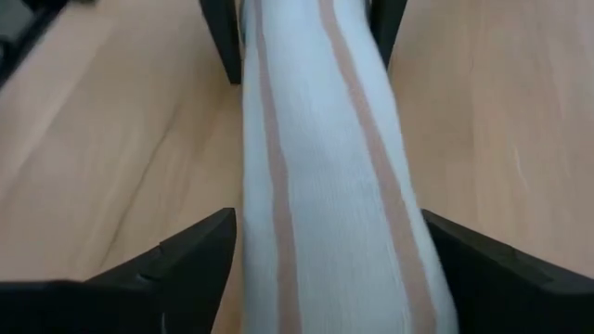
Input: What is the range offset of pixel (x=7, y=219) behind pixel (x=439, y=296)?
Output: 6.7 cm.
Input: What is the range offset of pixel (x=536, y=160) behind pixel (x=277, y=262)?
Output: 6.1 cm.
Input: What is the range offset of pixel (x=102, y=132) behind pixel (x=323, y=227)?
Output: 8.1 cm.
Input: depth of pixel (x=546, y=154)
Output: 15.4 cm.
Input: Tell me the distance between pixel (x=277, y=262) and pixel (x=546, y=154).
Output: 15.3 cm.
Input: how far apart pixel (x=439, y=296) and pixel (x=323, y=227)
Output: 3.7 cm.
